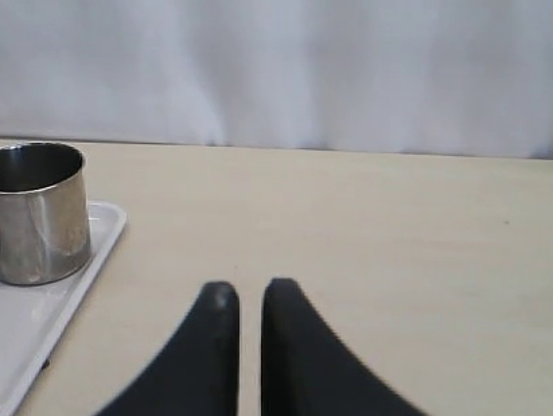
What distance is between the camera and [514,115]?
726 mm

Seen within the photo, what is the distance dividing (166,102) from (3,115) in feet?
0.621

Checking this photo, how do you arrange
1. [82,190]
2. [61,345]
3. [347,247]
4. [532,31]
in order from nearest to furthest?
[61,345] < [82,190] < [347,247] < [532,31]

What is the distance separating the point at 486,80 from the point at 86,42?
42.3 centimetres

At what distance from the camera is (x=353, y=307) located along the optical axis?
0.498 m

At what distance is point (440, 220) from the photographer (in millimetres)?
621

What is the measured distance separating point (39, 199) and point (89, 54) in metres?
0.292

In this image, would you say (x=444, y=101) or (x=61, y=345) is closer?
(x=61, y=345)

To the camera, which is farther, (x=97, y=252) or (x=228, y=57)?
(x=228, y=57)

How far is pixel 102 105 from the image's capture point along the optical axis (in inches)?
28.69

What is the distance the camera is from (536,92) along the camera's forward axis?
713mm

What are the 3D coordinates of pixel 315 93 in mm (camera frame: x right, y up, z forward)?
(42, 124, 718)

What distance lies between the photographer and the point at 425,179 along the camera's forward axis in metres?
0.696

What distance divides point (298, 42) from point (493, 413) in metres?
0.416

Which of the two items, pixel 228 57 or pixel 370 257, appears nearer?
pixel 370 257

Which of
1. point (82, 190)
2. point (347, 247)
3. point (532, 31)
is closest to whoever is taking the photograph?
point (82, 190)

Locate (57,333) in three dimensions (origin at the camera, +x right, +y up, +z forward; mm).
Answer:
(-146, -83, 438)

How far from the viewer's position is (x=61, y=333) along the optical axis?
44.0cm

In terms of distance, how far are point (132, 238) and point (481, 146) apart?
15.89 inches

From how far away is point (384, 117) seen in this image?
0.732 m

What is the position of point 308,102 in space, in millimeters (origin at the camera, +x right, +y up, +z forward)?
(35, 115, 724)

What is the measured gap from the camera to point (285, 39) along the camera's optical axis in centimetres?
68.8

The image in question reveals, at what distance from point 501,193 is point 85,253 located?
0.407 meters
